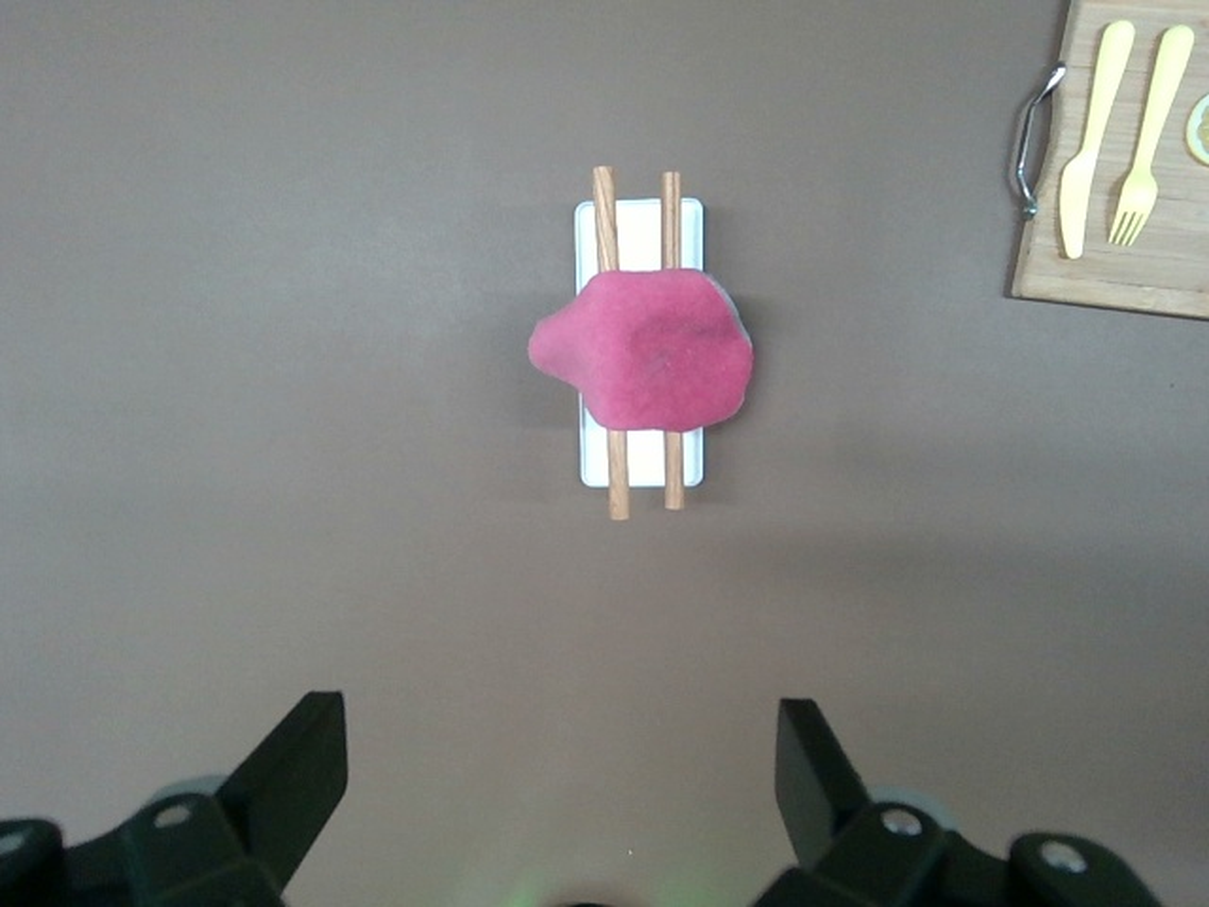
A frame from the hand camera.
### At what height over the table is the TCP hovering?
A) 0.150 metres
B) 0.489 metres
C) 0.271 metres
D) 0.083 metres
B

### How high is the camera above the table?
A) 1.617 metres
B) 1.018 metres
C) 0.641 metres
C

